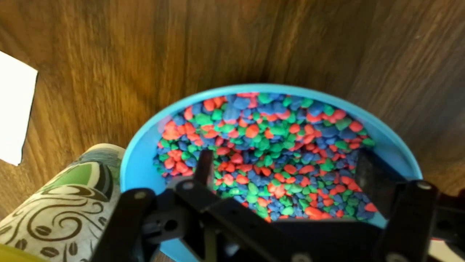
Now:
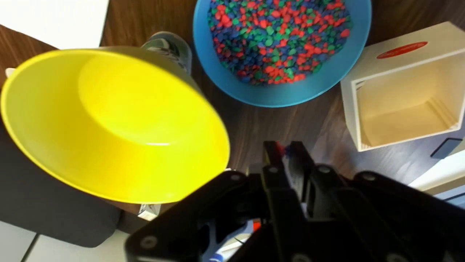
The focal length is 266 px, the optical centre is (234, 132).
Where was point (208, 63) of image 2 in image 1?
hidden
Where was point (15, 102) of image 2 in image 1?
out of view
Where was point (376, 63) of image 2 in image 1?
hidden
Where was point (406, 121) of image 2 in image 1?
out of view
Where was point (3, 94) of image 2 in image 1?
out of view
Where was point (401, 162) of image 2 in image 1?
out of view
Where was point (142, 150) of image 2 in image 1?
out of view
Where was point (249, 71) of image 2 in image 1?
hidden
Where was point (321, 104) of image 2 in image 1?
hidden
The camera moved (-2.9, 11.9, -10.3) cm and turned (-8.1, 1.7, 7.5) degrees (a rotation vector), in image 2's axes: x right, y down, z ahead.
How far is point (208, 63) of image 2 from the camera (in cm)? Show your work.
Same point in image 1: hidden, so can't triangulate
Estimated depth ~ 30.1 cm
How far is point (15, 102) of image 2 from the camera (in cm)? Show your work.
Same point in image 1: out of view, so can't triangulate
Estimated depth ~ 20.1 cm
